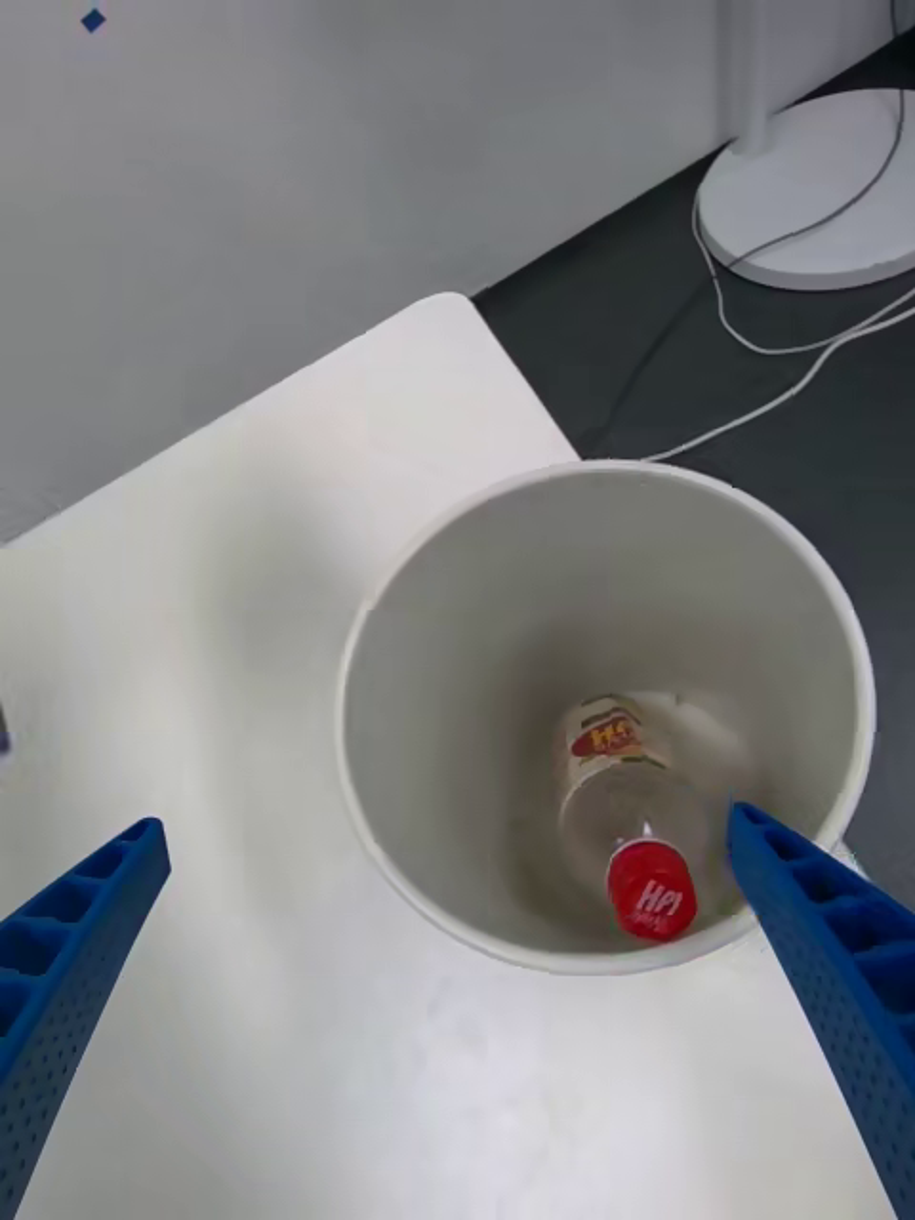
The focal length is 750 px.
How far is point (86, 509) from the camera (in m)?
0.803
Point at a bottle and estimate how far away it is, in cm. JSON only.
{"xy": [624, 824], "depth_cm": 32.2}
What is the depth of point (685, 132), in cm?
175.0
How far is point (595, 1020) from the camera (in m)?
0.441
